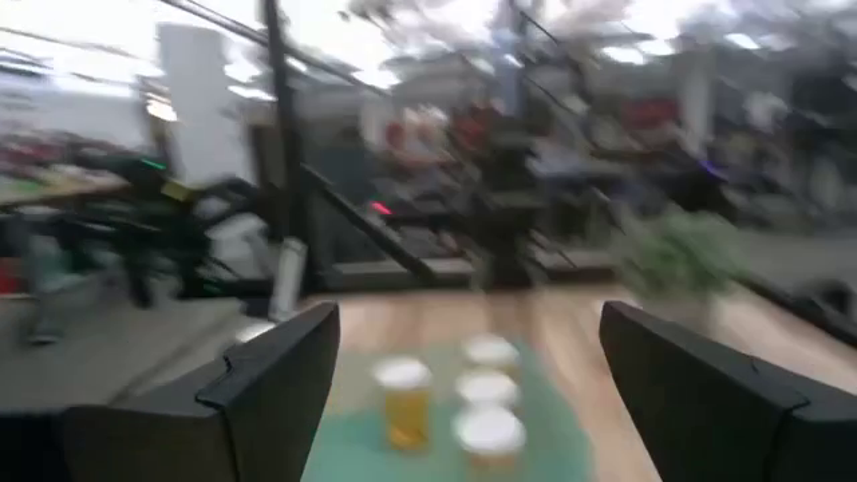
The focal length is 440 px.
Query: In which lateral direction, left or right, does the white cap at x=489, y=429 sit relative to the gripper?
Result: right
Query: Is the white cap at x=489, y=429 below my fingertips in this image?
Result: yes
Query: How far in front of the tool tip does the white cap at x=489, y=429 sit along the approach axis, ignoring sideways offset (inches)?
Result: 5.2
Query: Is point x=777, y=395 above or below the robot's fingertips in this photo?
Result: below
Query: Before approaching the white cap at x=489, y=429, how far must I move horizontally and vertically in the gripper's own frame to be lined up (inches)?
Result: right 1.1, then down 6.4
